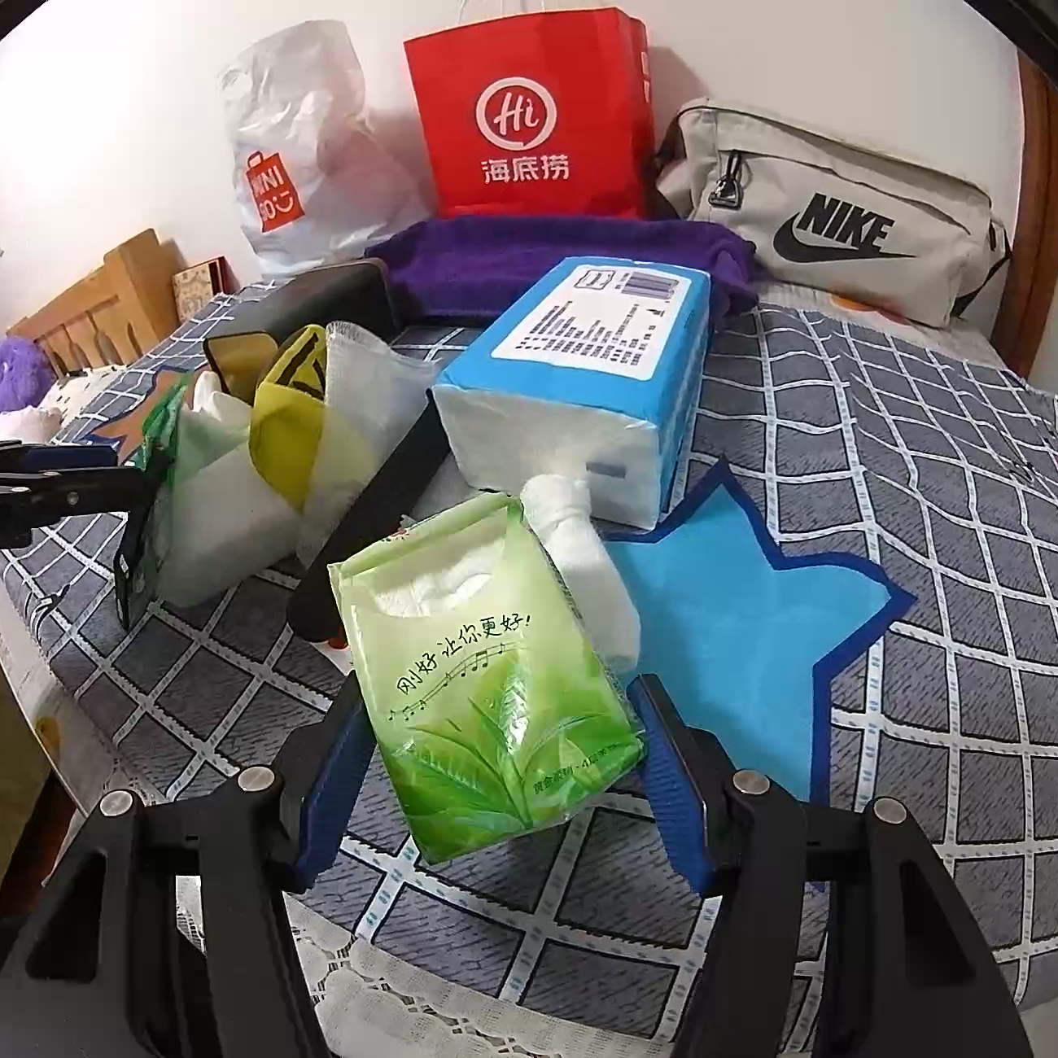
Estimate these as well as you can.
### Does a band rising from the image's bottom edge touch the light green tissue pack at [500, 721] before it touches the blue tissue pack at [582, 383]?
yes

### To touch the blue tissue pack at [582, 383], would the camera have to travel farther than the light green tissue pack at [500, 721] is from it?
yes

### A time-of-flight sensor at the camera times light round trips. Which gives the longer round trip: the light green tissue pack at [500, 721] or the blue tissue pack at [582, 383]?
the blue tissue pack

